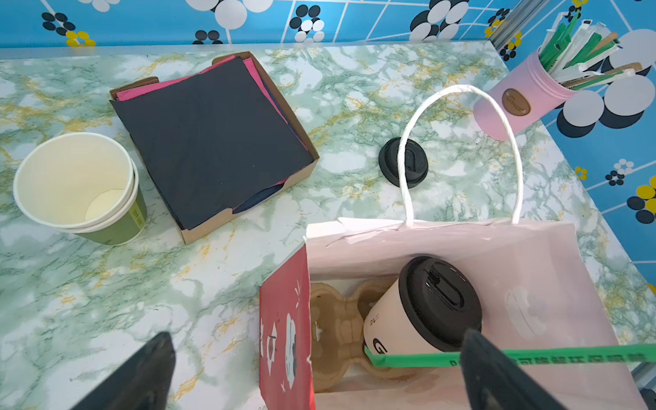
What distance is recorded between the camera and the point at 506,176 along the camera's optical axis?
0.633 m

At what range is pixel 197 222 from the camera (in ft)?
1.147

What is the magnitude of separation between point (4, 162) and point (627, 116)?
1.062m

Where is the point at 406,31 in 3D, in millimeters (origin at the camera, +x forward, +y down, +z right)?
(675, -382, 183)

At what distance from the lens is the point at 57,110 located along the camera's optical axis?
0.383 m

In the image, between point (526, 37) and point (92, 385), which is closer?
point (92, 385)

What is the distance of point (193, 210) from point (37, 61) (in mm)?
334

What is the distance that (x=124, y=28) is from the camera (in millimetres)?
449

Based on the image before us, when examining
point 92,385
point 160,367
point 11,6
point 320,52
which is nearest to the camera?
point 160,367

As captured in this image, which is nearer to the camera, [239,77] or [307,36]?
[239,77]

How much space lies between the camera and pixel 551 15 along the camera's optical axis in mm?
688

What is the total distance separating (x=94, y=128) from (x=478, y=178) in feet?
2.189

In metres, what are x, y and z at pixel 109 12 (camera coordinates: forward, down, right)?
(0.419, -0.282, -0.342)

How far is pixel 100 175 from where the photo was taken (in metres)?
0.312

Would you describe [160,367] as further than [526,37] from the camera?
No

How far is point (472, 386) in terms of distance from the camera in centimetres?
9.6

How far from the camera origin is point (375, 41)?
0.664m

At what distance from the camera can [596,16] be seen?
24.49 inches

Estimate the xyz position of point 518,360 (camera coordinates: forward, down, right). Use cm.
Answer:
(22.5, 10.2, 13.3)

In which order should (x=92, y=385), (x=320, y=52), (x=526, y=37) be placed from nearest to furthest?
(x=92, y=385) → (x=320, y=52) → (x=526, y=37)

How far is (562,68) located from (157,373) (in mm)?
669

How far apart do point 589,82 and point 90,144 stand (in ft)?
2.361

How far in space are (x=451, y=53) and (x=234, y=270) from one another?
69.8 centimetres
